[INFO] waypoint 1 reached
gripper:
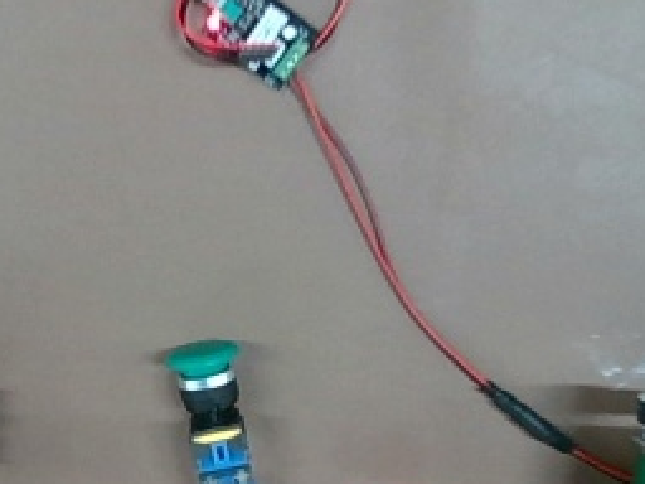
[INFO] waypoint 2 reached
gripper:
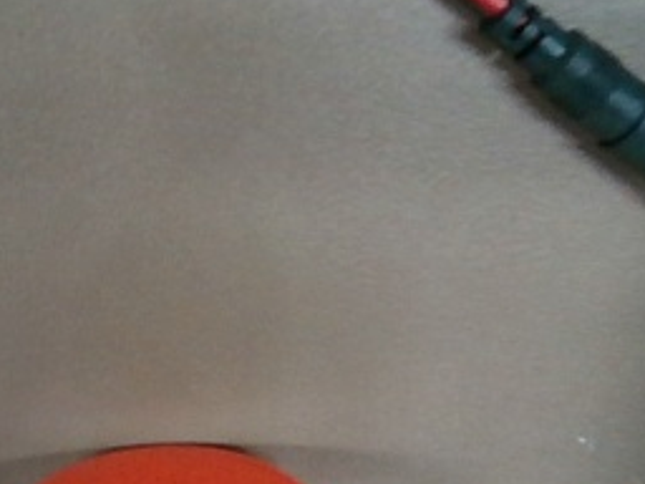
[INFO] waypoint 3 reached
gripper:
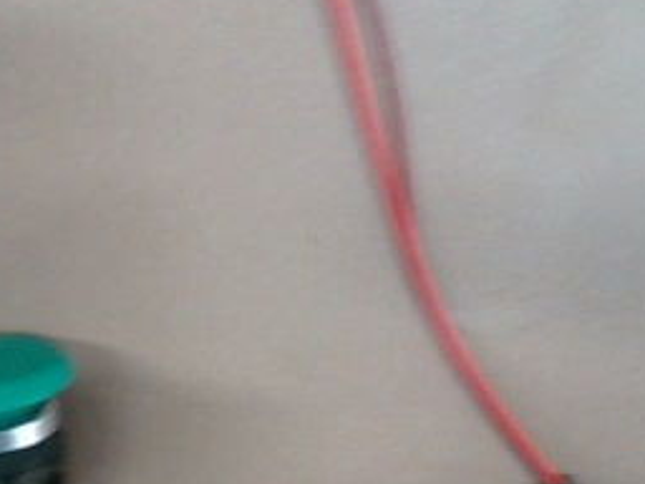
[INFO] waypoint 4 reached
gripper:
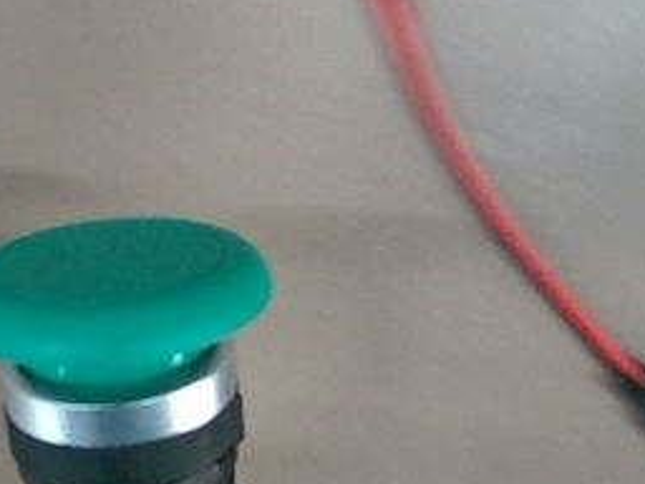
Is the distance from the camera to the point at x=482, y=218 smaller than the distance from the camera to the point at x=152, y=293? no
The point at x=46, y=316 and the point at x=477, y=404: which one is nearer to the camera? the point at x=46, y=316
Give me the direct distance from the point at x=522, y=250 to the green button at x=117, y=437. 4.0 in
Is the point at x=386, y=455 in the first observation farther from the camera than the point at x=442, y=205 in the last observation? yes
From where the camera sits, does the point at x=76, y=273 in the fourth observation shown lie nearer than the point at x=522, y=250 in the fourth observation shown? yes
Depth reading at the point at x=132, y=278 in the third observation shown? 9.4 in
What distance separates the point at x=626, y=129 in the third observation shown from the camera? 9.9 in
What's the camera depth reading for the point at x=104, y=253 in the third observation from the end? 5.5 in
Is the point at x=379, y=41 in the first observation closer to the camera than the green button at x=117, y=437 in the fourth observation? no
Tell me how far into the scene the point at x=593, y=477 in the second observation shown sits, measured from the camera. 6.5 in
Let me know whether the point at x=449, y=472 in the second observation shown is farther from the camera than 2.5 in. yes
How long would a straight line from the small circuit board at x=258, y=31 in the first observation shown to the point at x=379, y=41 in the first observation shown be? 2.5 in
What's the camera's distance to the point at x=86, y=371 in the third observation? 9.6 in
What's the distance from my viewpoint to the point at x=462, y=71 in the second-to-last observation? 9.5 in
